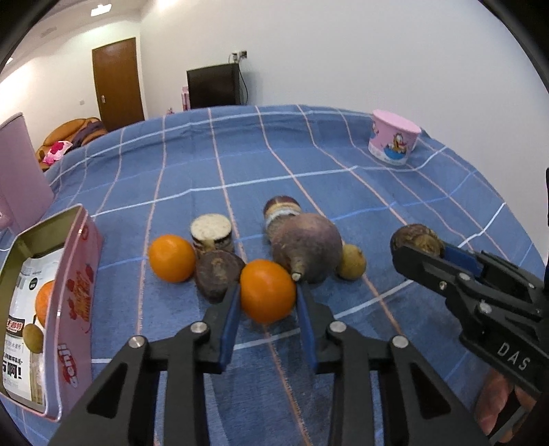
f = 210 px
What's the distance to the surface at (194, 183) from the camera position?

25.0 centimeters

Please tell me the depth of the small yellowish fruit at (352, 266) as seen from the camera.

14.4 centimeters

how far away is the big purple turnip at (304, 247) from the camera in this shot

12.6 centimeters

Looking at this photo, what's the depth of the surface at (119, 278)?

14.7 centimeters

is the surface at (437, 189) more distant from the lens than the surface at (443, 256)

yes

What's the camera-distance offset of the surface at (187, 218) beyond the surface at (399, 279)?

5.1 centimeters

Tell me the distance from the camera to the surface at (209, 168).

27.9 centimeters

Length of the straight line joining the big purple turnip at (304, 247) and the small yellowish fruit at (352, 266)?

4.6 centimeters

